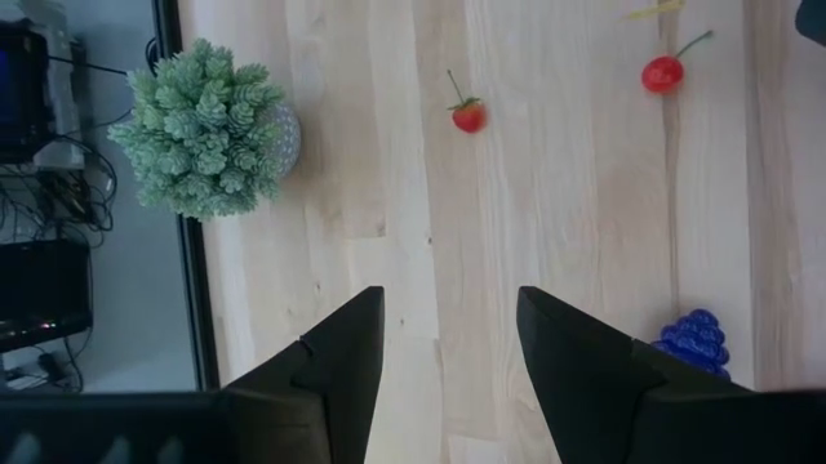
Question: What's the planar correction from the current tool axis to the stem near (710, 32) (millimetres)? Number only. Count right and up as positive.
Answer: +189, +90

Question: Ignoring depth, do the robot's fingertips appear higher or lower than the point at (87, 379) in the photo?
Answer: higher

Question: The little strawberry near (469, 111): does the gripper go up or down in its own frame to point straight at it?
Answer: up

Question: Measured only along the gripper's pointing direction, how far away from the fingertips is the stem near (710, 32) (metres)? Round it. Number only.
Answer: 0.22

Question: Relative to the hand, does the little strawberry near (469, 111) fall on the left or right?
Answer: right

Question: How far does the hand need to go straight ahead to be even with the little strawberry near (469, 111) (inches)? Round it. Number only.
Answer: 10

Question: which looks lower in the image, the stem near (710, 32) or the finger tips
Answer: the finger tips

